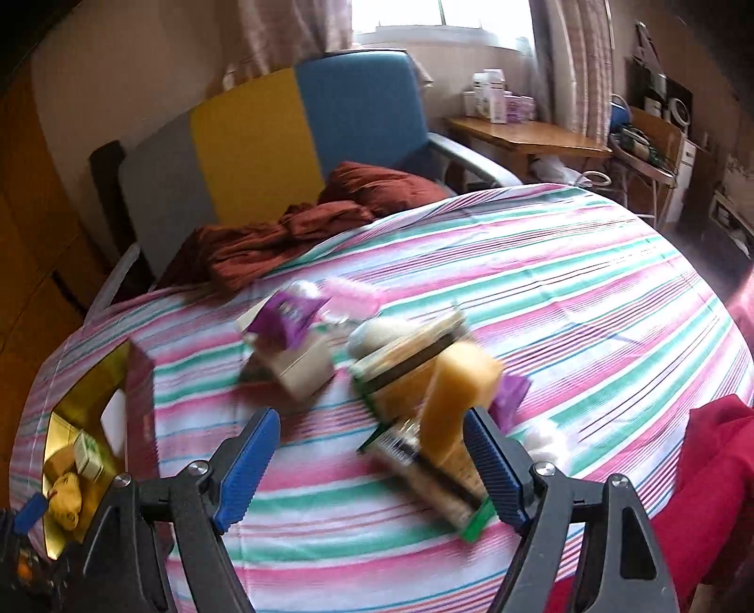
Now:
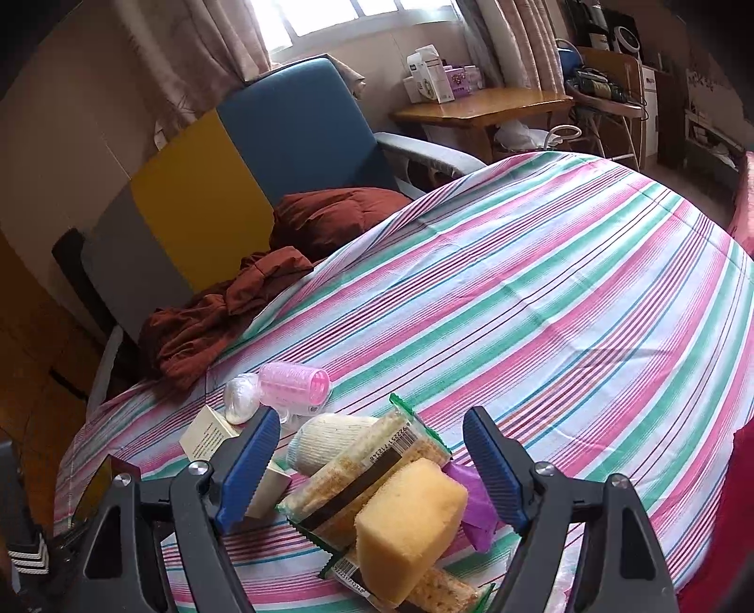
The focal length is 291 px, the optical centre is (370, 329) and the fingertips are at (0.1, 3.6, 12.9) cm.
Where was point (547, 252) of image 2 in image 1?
[561, 256]
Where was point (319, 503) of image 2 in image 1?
[388, 366]
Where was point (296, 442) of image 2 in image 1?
[361, 330]
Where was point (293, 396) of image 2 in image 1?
[354, 304]
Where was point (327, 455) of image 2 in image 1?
[390, 340]
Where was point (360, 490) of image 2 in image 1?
[421, 361]
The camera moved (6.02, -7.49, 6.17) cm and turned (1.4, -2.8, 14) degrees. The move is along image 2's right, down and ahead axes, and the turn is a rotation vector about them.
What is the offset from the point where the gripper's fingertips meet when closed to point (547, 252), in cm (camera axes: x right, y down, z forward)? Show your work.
Match in image 1: (561, 256)
Lens distortion: too large to triangulate
Estimated depth ≈ 26.4 cm
Right of the camera ≈ 19.2 cm
Down from the camera ≈ -8.3 cm
Offset = (right, down, depth) − fingertips = (19.2, -8.3, 26.4) − (0.1, 3.6, 12.9) = (19.1, -11.9, 13.5) cm
If I closed now, would that point be between the fingertips? no
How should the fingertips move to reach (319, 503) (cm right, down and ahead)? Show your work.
Match in image 1: (388, 366)
Lens distortion: too large to triangulate
Estimated depth ≈ 14.6 cm
Right of the camera ≈ -3.0 cm
Down from the camera ≈ 10.2 cm
Offset = (right, down, depth) − fingertips = (-3.0, 10.2, 14.6) − (0.1, 3.6, 12.9) = (-3.1, 6.6, 1.7) cm
If I closed now, would that point be between the fingertips? no
